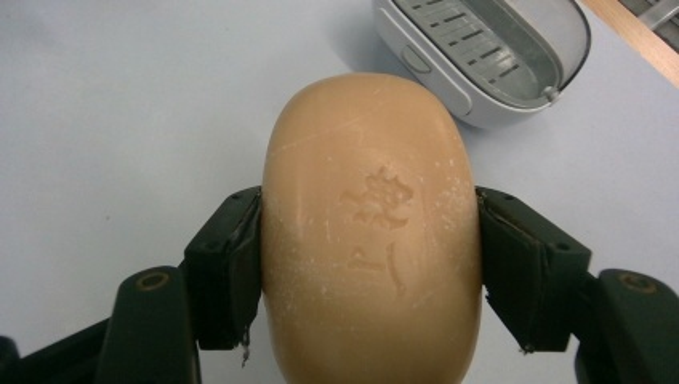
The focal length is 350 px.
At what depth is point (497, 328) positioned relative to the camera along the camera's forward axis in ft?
0.644

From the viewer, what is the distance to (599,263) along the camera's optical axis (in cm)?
21.4

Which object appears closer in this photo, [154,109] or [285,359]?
[285,359]

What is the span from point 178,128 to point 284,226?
169 millimetres

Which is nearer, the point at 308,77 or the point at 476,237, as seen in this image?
the point at 476,237

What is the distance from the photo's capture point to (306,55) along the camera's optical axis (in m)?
0.237

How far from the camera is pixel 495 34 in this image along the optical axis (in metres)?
0.225

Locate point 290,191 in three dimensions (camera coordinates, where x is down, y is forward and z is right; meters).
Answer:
(0.000, 0.075, -0.010)

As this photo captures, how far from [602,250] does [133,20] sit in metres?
0.339

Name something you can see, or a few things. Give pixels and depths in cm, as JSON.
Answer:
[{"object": "dish", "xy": [487, 55], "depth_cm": 21.4}]

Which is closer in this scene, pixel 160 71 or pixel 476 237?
pixel 476 237

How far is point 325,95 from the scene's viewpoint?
0.268ft

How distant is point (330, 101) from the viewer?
8.0 centimetres

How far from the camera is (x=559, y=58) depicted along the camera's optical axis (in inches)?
8.07

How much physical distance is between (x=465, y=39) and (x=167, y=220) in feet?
0.680

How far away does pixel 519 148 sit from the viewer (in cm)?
23.2

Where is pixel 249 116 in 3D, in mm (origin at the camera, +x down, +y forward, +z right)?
(-48, 219, -57)

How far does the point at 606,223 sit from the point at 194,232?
254 millimetres
